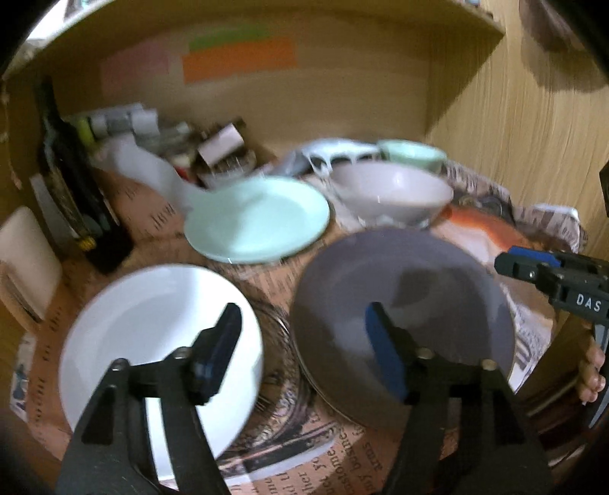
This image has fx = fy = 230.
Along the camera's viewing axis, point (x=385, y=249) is 22.2 centimetres out.
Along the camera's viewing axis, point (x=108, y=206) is 22.3 centimetres out.
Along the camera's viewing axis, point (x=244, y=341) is 15.7 centimetres out.
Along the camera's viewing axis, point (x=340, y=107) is 40.6 centimetres out.
